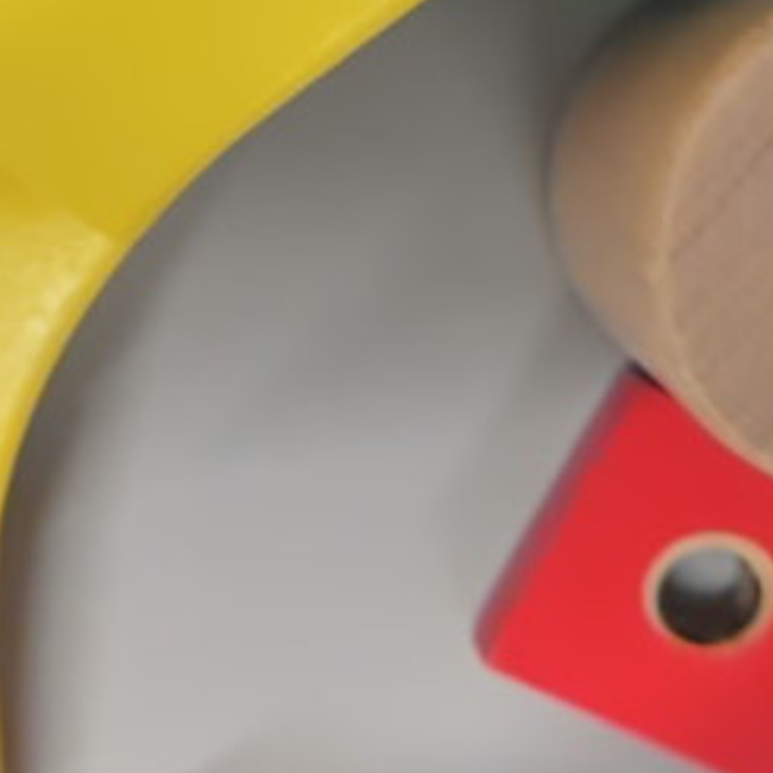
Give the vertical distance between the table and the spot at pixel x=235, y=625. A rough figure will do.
about 0 inches
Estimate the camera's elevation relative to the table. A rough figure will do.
about 6 inches
